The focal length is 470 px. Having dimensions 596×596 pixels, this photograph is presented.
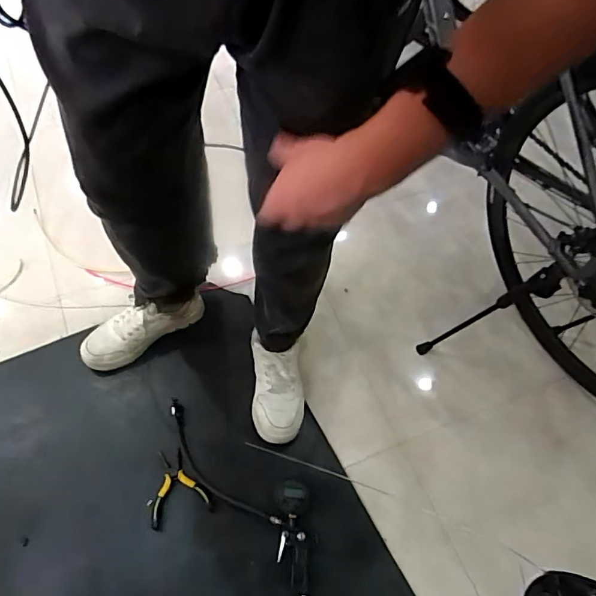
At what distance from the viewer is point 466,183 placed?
1.351 m

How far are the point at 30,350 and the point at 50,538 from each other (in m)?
0.426

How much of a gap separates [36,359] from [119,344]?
0.737ft

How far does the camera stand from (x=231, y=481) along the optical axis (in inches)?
35.92

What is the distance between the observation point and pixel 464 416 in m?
1.082

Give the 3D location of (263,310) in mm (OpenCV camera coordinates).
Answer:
(-69, 27, 921)

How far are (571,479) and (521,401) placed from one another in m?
0.182

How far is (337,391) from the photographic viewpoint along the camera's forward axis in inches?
40.72

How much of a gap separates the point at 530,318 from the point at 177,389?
0.826 metres

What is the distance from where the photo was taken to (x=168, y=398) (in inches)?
38.50

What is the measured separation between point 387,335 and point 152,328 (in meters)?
0.545

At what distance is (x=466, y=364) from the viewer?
1175 millimetres

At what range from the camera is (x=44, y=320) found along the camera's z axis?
1078 millimetres

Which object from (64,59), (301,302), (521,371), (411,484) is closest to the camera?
(64,59)

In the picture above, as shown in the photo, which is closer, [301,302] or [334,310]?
[301,302]

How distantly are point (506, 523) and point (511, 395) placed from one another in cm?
28.2

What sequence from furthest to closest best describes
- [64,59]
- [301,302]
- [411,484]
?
[411,484] → [301,302] → [64,59]

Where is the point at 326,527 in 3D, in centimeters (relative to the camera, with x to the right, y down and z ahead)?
(5.4, 43.9, 87.0)

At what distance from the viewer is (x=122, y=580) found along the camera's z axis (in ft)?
2.612

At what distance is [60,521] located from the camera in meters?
0.831

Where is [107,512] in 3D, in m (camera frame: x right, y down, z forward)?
(-0.361, 0.408, 0.851)

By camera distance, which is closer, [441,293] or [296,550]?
[296,550]

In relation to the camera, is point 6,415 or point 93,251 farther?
point 93,251
